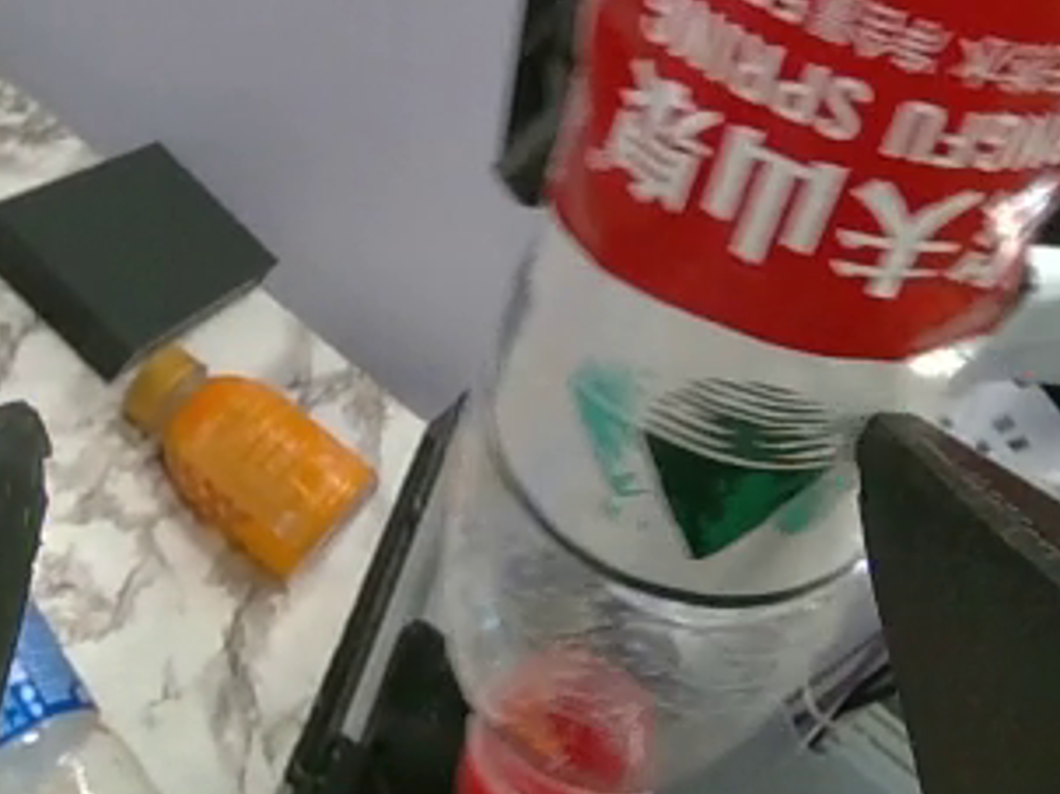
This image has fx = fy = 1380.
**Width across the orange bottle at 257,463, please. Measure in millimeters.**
Around 63 millimeters.

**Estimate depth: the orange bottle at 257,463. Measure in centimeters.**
Around 62 centimeters.

